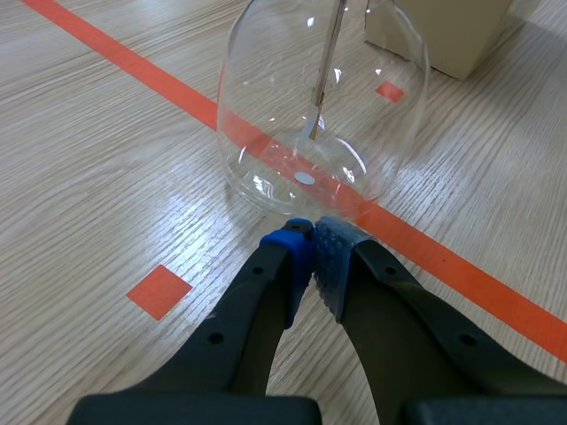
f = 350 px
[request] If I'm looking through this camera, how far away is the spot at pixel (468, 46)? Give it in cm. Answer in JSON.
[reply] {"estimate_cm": 26.2}
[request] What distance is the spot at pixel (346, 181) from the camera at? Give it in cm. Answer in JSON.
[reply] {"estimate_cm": 20.1}
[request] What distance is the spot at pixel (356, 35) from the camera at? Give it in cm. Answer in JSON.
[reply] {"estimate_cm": 30.5}
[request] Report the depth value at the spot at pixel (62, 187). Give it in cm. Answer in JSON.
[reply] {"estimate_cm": 18.2}
